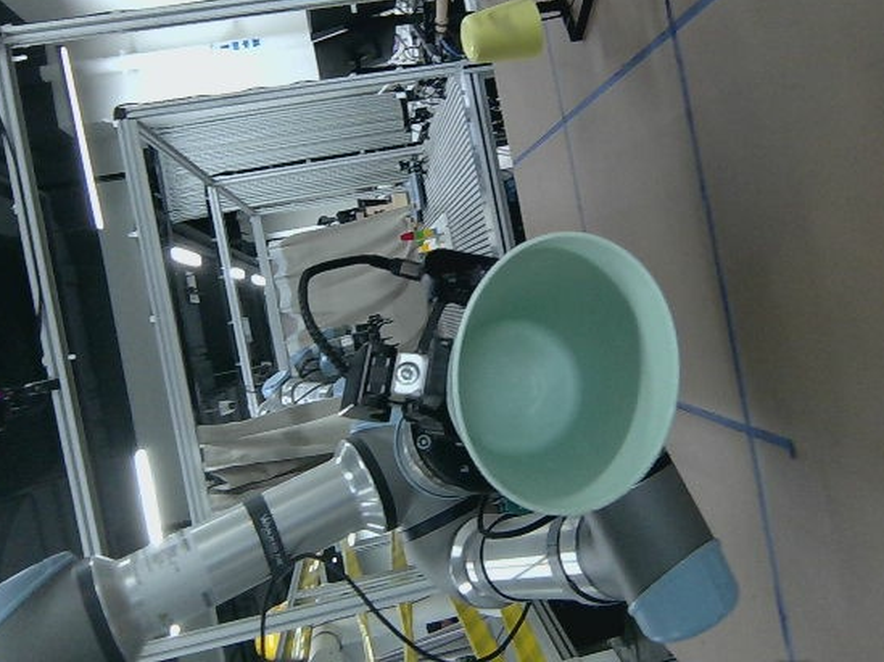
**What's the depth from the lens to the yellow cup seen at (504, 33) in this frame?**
890 mm

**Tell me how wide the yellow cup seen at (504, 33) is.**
62 mm

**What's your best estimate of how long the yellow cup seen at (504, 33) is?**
99 mm

